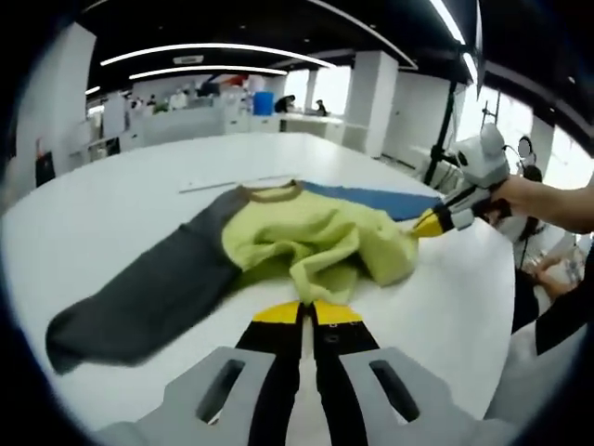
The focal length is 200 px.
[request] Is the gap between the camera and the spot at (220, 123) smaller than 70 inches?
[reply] Yep
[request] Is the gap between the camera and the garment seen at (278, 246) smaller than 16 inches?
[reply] Yep
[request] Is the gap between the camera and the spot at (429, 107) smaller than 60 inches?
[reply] Nope
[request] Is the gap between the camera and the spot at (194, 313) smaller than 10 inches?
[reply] Yep
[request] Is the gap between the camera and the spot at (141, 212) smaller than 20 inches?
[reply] Yep
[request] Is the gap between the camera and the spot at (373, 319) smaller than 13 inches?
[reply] Yep
